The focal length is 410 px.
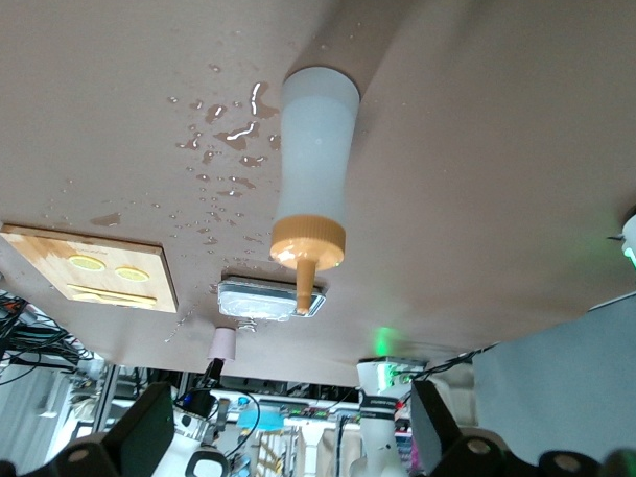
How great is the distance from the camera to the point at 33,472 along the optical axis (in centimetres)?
10.6

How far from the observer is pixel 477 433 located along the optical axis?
4.98 inches

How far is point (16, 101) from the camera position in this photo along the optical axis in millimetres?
389

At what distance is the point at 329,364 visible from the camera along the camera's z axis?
4.883 feet

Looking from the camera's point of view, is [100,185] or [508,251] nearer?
[100,185]

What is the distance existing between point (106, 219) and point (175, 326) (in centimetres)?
60.3

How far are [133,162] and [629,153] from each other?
52.9 centimetres

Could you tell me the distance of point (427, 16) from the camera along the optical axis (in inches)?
11.35

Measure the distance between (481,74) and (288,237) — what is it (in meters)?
0.212

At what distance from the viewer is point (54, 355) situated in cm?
145.6

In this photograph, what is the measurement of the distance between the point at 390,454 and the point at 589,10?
1228mm

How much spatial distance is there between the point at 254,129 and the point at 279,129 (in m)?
0.025

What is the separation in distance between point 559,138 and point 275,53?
28.0cm

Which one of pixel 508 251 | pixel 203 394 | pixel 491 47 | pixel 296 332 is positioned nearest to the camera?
pixel 491 47

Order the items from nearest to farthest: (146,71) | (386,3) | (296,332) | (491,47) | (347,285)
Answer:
(386,3), (491,47), (146,71), (347,285), (296,332)

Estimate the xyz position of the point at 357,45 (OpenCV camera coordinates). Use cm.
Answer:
(3.1, -15.0, 31.3)

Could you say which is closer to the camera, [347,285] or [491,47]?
[491,47]

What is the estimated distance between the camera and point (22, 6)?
30.2 centimetres

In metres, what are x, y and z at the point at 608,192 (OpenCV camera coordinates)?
(0.333, -0.053, 0.457)

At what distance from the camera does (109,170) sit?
1.584 ft

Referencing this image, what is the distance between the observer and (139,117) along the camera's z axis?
399mm

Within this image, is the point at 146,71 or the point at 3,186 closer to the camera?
the point at 146,71

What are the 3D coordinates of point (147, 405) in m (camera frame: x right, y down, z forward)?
(-0.055, 0.054, 0.130)
